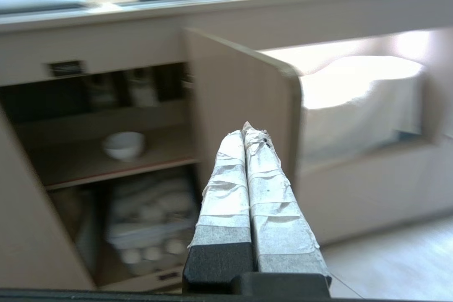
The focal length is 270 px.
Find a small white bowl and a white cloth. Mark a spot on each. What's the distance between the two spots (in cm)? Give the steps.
Small white bowl: pixel (115, 146), depth ≈ 86.2 cm
White cloth: pixel (361, 93), depth ≈ 84.3 cm
Difference in the image plane ≈ 79.7 cm
Depth difference = 86.2 − 84.3 = 1.9 cm
Straight-line distance = √(difference in the image plane² + depth difference²) = √(79.7² + 1.9²) = 79.7 cm
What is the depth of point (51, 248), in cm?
73.6
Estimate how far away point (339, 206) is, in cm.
97.8
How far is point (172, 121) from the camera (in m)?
1.049
